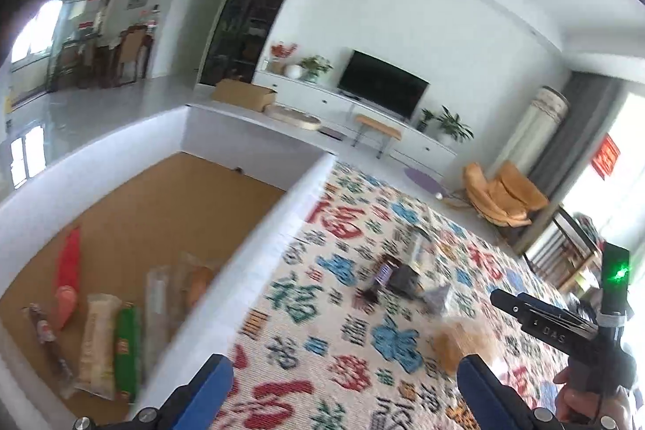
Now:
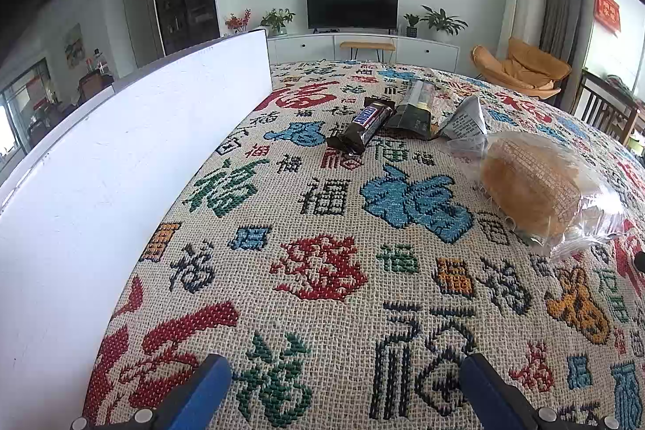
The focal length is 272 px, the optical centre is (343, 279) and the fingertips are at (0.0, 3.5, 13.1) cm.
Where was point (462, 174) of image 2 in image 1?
[424, 330]
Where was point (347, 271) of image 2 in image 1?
[362, 378]
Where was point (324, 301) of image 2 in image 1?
[352, 390]
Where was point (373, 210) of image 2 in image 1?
[377, 347]
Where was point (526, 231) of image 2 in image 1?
[447, 373]
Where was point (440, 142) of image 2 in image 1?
[418, 301]
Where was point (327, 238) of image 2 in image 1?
[355, 358]
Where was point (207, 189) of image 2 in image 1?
[283, 295]
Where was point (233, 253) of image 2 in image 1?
[308, 353]
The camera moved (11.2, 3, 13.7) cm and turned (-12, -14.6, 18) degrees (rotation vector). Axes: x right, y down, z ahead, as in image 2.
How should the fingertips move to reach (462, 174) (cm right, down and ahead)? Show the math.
Match in image 1: (424, 330)
Lens distortion: too large to triangulate
Depth ≈ 18.8 cm
Right of the camera ≈ 9.3 cm
Down from the camera ≈ -8.2 cm
From the fingertips = (right, down, depth) - fingertips = (9.3, -8.2, 18.8) - (0.0, 3.5, 13.1) = (9.3, -11.7, 5.7) cm
If I closed now, would that point be between the fingertips? no
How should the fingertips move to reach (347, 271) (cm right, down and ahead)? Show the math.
Match in image 1: (362, 378)
Lens distortion: small
With the camera's turn undone = (362, 378) rotated by (12, 14.6, -18) degrees = (453, 300)
Shift in x = 453 - 347 = 106 px
Pixels from centre = 453 - 343 = 110 px
Depth = (focal length · move right - pixels from centre · move ahead) / shift = (272 · 11.2 - 110 · 13.7) / 106 = (3046.4 - 1507) / 106 = 1539.4 / 106 = 14.5 cm
Right of the camera = (x - centre x) · depth / focal length = (347 - 343) · 14.5 / 272 = 0.2 cm
Down from the camera = (y - centre y) · depth / focal length = (271 - 279) · 14.5 / 272 = -0.4 cm
From the fingertips = (right, down, depth) - fingertips = (0.2, -0.4, 14.5) - (0.0, 3.5, 13.1) = (0.2, -3.9, 1.4) cm
If I closed now, would that point be between the fingertips? no
